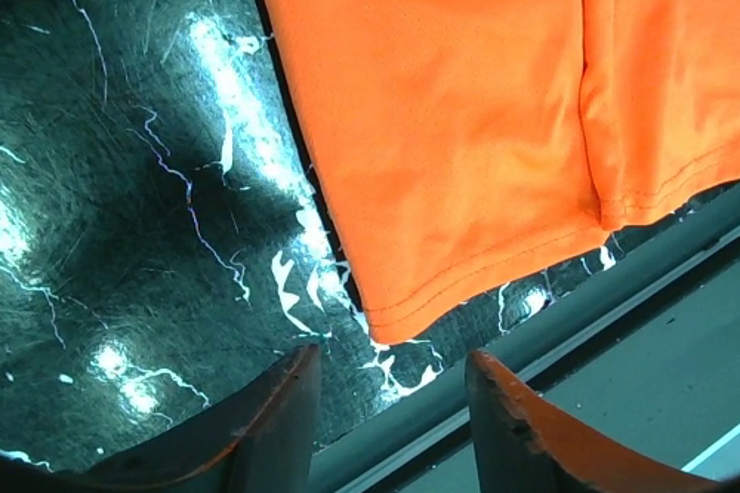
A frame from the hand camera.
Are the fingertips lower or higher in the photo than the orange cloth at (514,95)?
The fingertips are lower in the photo.

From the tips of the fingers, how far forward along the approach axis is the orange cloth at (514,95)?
About 0.110 m, forward only.

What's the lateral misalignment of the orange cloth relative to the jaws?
Maybe 0.043 m to the right.

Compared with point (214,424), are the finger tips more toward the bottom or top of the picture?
The finger tips are closer to the top edge than point (214,424).

